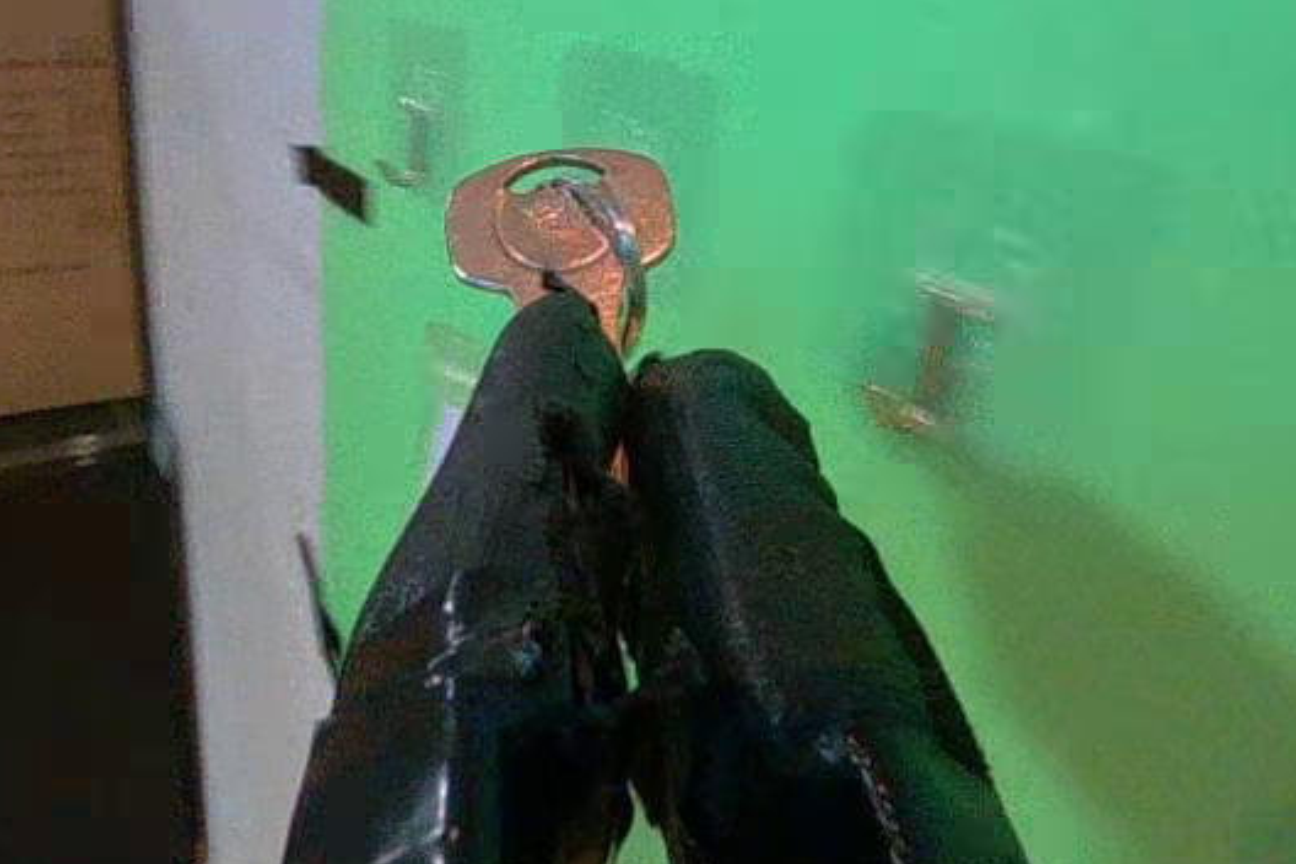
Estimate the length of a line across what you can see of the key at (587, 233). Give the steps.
Actual size ~ 2.7 cm
Edge pixels: (461, 182), (659, 263)
Apparent size = sqrt((659 - 461)**2 + (263 - 182)**2) = 214 px
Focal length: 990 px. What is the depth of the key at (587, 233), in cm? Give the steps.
Distance from the camera = focal length * actual size / apparent size = 990 * 2.7 / 214 = 12.5 cm
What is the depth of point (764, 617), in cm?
6.3
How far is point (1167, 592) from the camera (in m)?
0.140
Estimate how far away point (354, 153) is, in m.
0.360
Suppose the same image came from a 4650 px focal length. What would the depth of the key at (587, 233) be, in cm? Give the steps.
Distance from the camera = focal length * actual size / apparent size = 4650 * 2.7 / 214 = 58.7 cm
